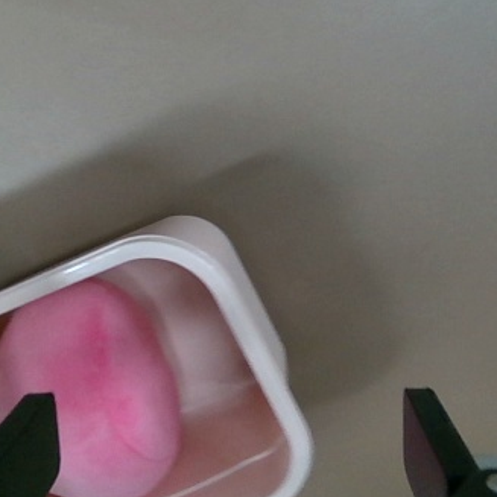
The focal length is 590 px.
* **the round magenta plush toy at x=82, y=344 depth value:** 43.5 cm
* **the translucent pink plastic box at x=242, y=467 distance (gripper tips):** 34.3 cm
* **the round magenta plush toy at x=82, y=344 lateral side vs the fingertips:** left
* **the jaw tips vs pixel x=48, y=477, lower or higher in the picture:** higher
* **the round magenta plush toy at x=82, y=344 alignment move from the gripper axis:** left by 12.7 cm, down by 8.7 cm
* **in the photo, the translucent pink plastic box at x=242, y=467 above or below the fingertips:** below
